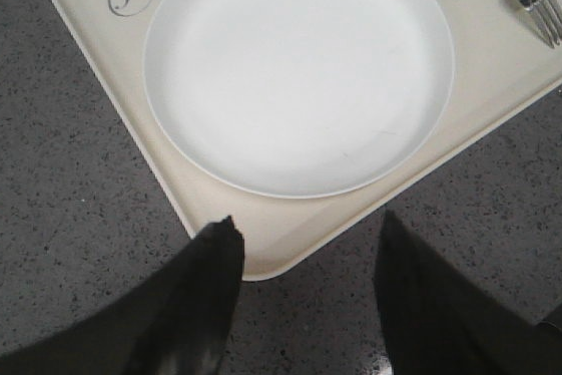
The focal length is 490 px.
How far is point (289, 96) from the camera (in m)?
0.302
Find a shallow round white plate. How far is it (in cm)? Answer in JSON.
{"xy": [300, 57], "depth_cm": 31.4}
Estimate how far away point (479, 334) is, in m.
0.074
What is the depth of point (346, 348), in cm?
24.8
